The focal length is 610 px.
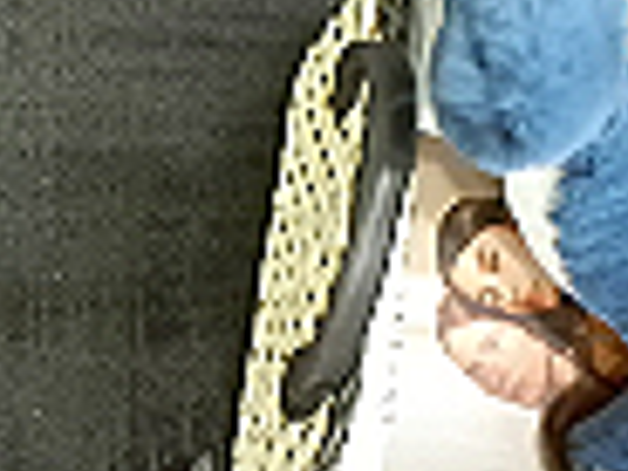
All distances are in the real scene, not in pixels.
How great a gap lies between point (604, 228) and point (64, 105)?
0.979 feet

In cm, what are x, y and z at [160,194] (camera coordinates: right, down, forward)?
(-9.4, -2.5, 36.9)

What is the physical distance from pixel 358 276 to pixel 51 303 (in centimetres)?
22.5

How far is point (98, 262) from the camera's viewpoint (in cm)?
35.2

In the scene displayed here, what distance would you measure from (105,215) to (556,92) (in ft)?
0.921

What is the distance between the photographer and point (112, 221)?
358 millimetres

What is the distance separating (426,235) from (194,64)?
0.192 meters

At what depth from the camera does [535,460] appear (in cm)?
29.5

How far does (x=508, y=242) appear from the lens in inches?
12.31

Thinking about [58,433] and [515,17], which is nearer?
[515,17]

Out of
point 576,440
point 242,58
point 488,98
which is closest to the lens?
point 488,98

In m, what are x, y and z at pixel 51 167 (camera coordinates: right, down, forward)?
(-0.155, -0.040, 0.353)

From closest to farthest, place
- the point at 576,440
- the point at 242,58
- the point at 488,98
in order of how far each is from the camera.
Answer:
the point at 488,98
the point at 576,440
the point at 242,58

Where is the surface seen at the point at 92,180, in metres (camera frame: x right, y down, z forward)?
(-0.133, -0.033, 0.359)

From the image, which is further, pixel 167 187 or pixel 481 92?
pixel 167 187

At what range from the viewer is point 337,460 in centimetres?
20.8

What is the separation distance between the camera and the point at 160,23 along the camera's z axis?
38.7 centimetres

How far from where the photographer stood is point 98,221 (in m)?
0.356

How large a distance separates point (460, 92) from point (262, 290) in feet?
0.805

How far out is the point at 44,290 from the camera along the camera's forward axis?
0.341 meters

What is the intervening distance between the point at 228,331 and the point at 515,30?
26.7 cm

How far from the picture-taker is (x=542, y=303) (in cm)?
31.1

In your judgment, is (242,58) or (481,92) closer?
(481,92)
